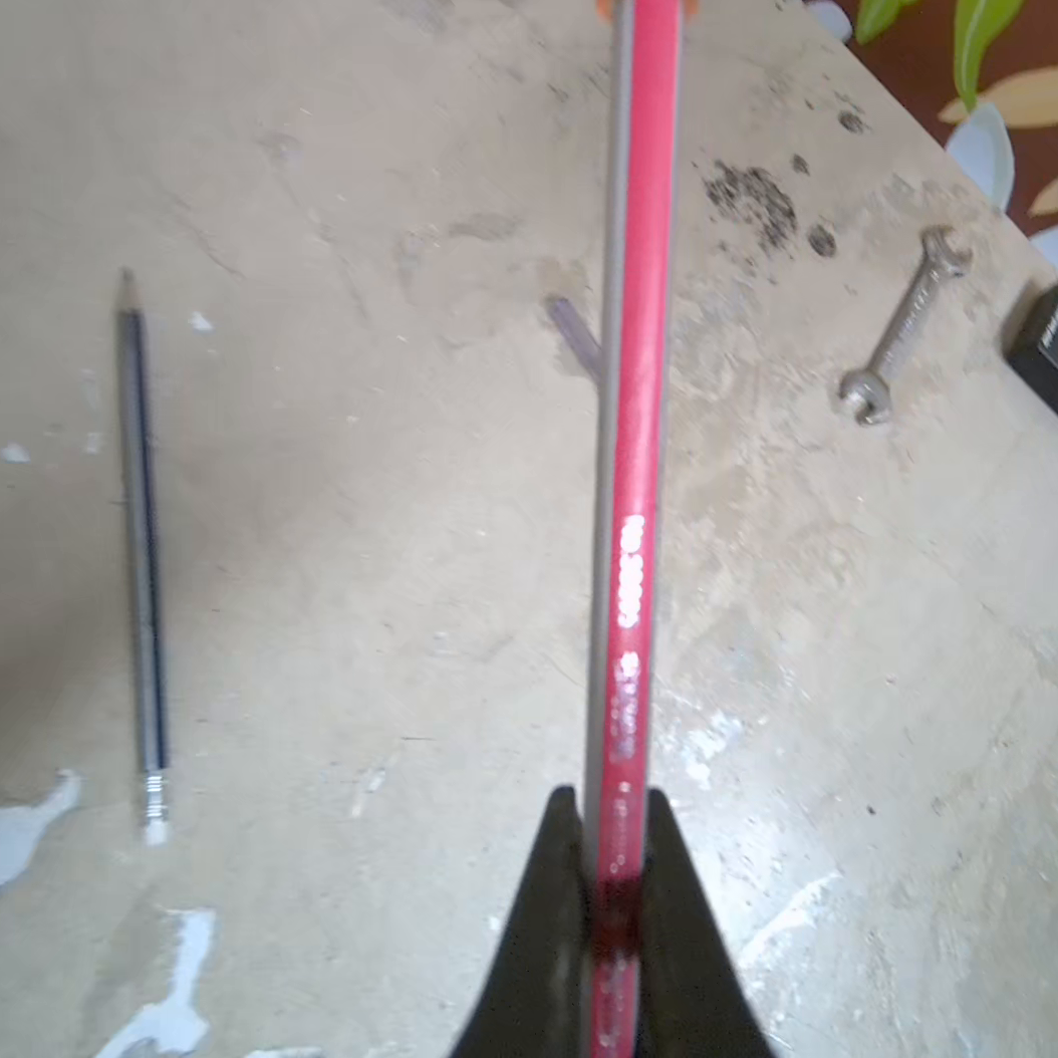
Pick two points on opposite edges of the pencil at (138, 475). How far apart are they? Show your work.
Actual size ≈ 18.8 cm
Opposite edges: (128, 271), (158, 843)
Size in pixels = sqrt((158 - 128)^2 + (843 - 271)^2) = 573 px
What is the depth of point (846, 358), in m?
0.356
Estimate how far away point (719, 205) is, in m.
0.363
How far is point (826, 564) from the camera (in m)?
0.312
